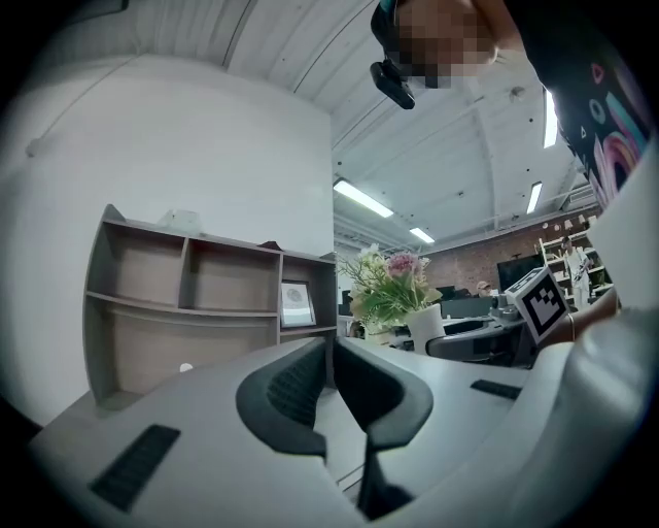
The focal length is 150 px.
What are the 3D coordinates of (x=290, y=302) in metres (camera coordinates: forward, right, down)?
(0.549, -0.146, 0.144)

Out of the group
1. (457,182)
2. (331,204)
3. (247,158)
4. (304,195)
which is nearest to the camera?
(247,158)

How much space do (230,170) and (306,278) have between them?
523mm

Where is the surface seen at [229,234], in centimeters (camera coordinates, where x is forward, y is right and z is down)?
(45.5, -33.4, -9.4)

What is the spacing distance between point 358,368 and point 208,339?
50.8 cm

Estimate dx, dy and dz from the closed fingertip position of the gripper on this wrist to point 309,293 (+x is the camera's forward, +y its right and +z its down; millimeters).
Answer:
(509, -94, 69)

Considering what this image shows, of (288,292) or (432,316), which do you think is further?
(288,292)

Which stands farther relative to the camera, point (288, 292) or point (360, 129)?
point (360, 129)

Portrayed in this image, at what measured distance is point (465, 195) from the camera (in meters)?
2.274

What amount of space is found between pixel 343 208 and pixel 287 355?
303.9 centimetres

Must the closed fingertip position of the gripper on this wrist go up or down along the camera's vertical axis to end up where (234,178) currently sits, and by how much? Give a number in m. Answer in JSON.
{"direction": "up", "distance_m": 0.370}

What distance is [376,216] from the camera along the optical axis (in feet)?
10.498

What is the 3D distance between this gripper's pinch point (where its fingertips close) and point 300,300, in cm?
49.3

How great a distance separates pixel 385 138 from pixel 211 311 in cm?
217.8

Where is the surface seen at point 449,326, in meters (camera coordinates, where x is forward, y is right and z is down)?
(0.212, 0.198, 0.106)

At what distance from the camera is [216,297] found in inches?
15.77

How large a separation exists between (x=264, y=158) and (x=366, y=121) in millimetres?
1423

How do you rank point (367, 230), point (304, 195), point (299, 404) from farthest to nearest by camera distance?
point (367, 230) → point (304, 195) → point (299, 404)

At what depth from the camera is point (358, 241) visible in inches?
164.17

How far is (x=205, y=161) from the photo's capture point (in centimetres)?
41.4

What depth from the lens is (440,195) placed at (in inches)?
94.00

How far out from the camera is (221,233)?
0.439 m

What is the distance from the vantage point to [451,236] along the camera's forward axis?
12.943ft

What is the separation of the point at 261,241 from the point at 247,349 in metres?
0.370

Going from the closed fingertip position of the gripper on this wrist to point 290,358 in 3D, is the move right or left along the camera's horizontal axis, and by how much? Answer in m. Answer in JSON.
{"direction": "left", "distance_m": 0.029}

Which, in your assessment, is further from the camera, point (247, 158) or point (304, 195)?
point (304, 195)

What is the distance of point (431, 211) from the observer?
292.2 centimetres
